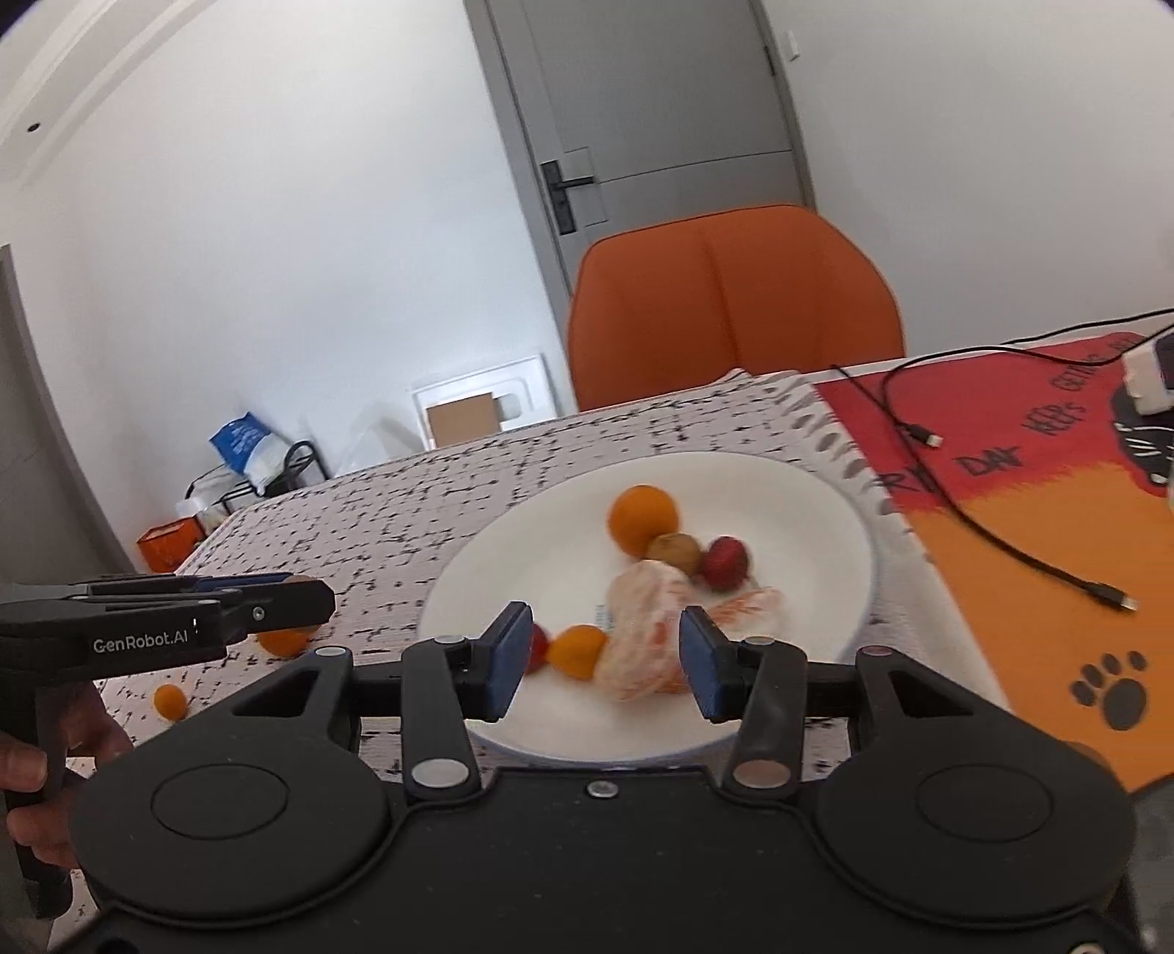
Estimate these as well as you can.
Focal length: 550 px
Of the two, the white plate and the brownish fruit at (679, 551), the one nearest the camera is the brownish fruit.
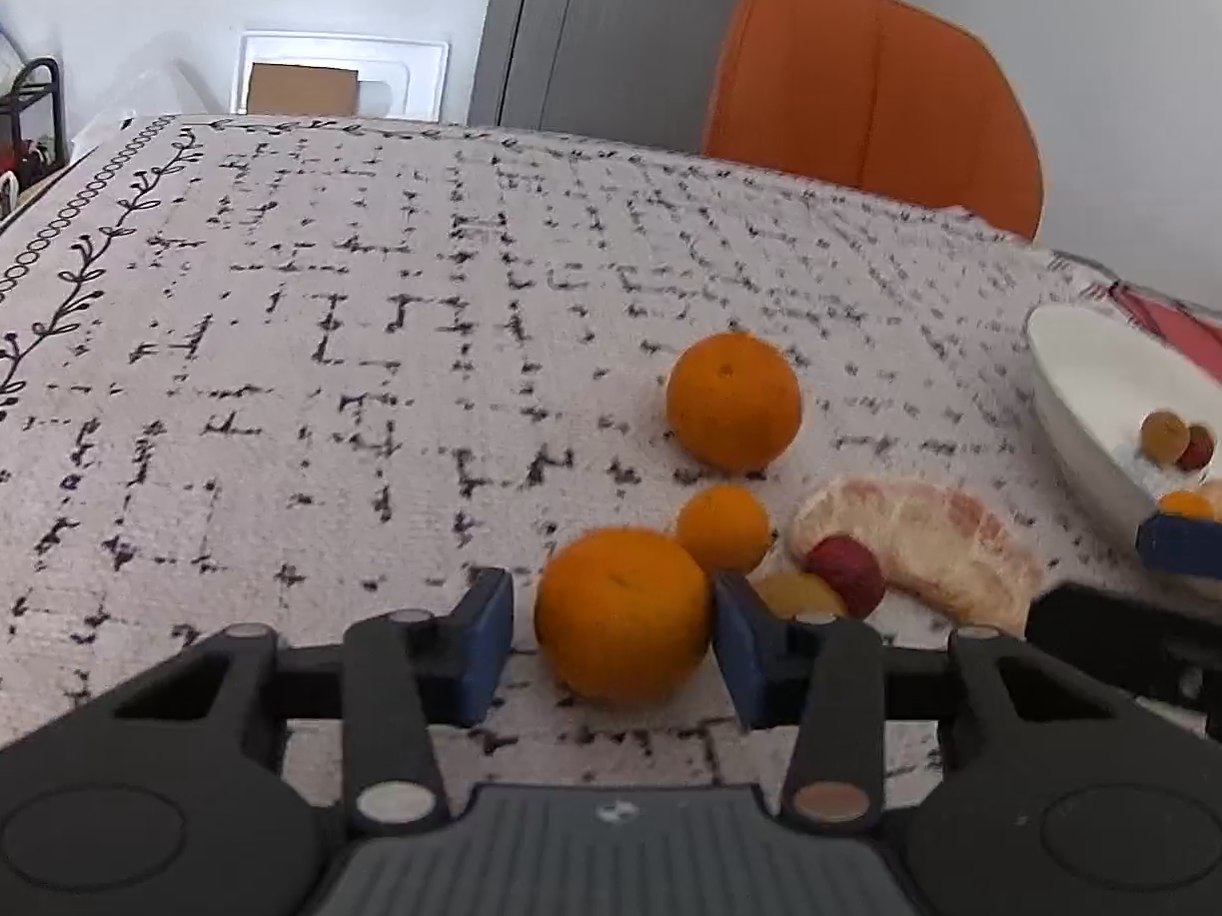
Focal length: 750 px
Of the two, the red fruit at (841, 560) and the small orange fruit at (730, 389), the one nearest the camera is the red fruit.
